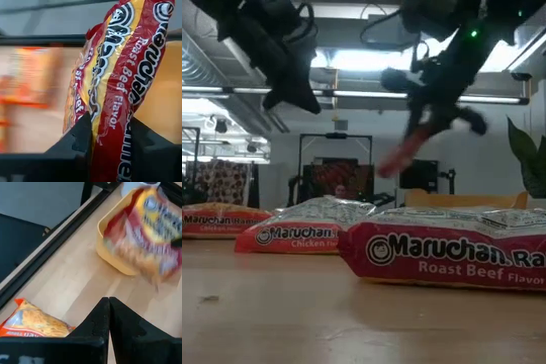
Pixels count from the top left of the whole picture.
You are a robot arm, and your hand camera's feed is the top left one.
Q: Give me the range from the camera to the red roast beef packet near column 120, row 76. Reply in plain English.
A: The depth is 8.0 cm.
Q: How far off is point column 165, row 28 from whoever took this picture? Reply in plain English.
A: Looks like 8.7 cm.
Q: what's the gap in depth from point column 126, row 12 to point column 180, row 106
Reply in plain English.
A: 15.1 cm more distance.
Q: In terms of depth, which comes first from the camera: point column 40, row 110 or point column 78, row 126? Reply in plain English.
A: Point column 78, row 126 is closest.
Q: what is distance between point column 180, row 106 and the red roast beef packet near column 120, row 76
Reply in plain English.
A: That's roughly 20.6 cm.
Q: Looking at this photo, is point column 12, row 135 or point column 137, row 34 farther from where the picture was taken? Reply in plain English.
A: Point column 12, row 135, I'd say.
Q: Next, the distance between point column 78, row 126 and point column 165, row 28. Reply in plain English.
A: It's about 6.7 cm.
